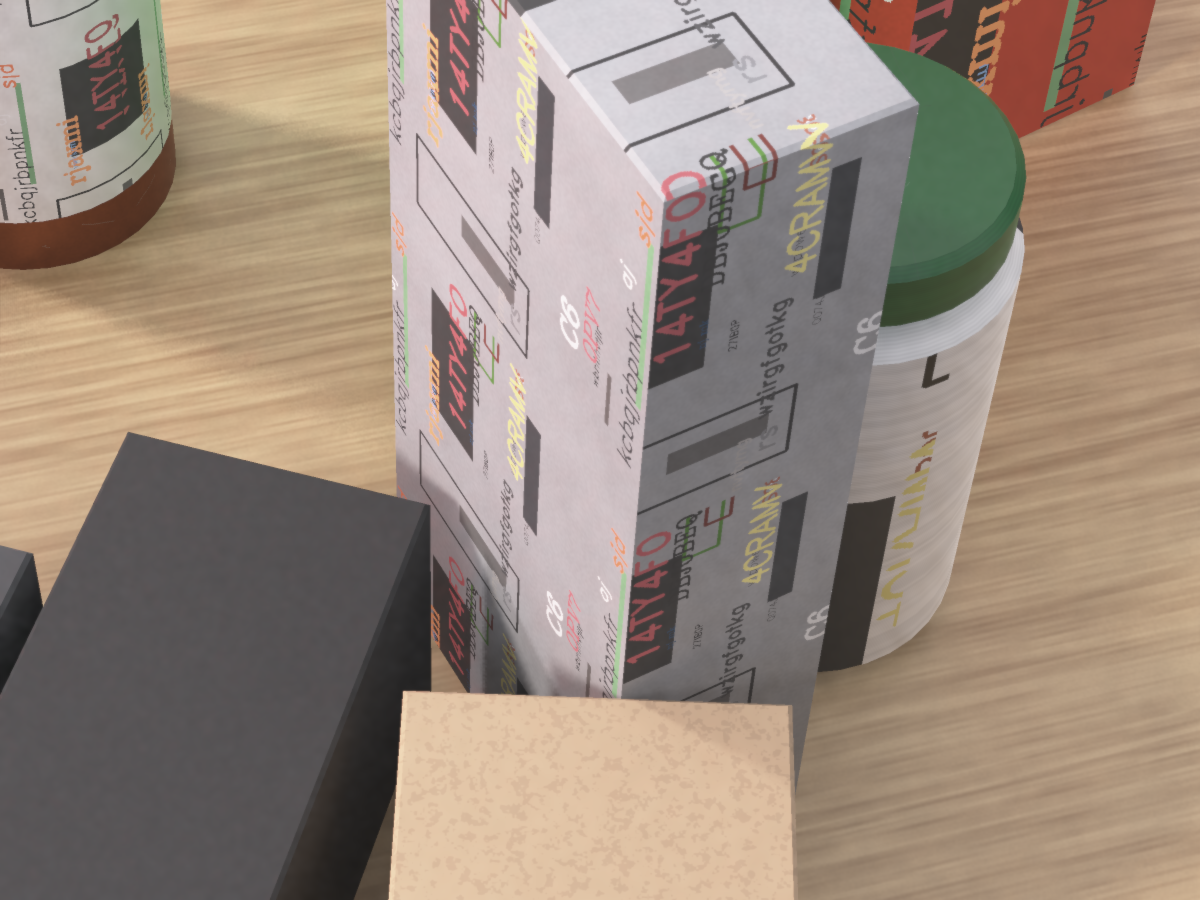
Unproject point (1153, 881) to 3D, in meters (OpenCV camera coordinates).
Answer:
(0.105, 0.082, 0.545)

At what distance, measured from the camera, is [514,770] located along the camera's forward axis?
0.47m

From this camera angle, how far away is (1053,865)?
54.7 cm

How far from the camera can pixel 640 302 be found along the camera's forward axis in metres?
0.41

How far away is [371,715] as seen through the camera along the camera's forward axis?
0.51 metres

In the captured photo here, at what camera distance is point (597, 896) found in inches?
17.95

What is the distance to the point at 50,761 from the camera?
1.574 feet

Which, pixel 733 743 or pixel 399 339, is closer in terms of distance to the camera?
pixel 733 743

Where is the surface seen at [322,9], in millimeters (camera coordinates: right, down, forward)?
(-66, -105, 685)

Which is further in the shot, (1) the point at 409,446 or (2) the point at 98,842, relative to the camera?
(1) the point at 409,446

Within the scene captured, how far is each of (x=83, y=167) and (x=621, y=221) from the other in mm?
238

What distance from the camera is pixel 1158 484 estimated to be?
0.60 metres

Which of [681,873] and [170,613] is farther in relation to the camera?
[170,613]

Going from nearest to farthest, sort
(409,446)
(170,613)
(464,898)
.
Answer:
(464,898) → (170,613) → (409,446)

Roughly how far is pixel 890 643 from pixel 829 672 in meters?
0.01

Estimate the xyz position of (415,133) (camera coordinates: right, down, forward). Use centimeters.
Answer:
(-3.0, -5.1, 46.8)

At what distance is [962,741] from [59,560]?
18.4 cm

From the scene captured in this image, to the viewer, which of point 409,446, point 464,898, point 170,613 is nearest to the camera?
point 464,898

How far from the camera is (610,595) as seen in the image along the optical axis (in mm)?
466

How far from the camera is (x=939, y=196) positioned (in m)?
0.49

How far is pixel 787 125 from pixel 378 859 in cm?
20.1

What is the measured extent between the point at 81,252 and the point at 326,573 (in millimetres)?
154

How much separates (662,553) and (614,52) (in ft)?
0.29
